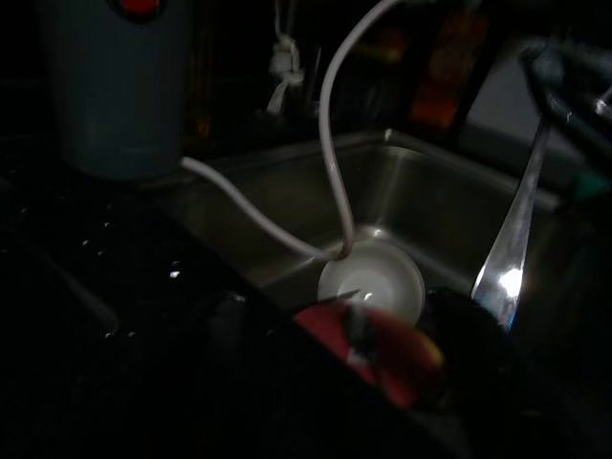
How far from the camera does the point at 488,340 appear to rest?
79 millimetres

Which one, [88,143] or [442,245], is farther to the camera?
[442,245]

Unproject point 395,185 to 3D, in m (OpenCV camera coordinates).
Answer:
(0.159, -0.073, 0.679)

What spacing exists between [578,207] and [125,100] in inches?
24.23

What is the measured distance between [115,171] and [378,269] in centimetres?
38.4

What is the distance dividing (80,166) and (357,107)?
1.578ft

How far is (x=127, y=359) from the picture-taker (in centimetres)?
19.5

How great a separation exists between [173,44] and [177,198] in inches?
5.95

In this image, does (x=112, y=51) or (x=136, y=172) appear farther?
(x=136, y=172)

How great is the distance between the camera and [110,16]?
278 millimetres

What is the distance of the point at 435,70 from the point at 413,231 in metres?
0.30

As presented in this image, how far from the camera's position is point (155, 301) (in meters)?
0.23

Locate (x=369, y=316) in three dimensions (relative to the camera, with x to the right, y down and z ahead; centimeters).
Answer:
(8.3, 11.9, 49.9)

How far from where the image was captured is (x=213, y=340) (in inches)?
3.33

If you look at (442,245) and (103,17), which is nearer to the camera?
(103,17)

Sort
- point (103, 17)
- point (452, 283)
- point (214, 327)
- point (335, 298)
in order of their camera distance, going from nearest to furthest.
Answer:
point (214, 327) → point (103, 17) → point (335, 298) → point (452, 283)

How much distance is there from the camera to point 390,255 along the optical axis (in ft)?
1.92

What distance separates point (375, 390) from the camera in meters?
0.21

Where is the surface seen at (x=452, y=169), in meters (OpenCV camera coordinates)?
(0.249, -0.096, 0.645)

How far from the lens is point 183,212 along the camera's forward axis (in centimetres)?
41.1

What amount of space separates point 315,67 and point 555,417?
1.836ft

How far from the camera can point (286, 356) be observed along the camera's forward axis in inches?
8.53

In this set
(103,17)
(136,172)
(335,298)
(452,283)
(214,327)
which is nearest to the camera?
(214,327)
